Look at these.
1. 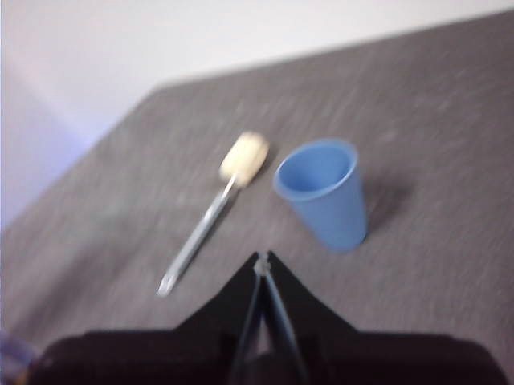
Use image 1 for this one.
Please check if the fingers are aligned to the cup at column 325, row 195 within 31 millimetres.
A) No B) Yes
A) No
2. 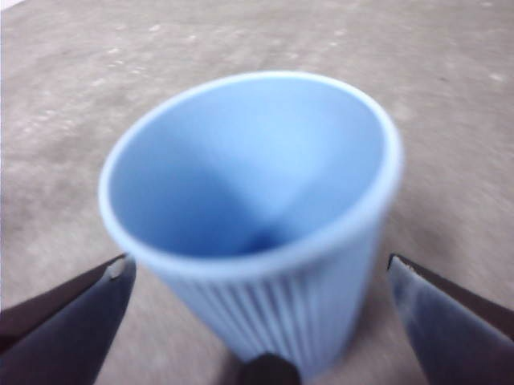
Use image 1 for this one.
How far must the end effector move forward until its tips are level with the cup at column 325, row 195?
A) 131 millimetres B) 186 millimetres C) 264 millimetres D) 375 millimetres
B) 186 millimetres
